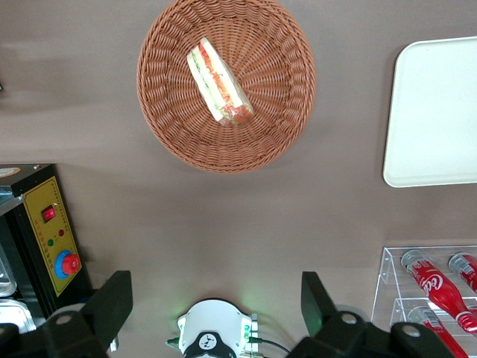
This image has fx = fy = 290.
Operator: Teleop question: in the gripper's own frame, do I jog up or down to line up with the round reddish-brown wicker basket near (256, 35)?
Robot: It's up.
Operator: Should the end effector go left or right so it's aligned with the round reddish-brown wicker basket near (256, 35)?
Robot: Easy: right.
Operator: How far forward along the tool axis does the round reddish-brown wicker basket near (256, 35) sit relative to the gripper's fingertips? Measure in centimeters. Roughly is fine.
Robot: Still 36 centimeters.
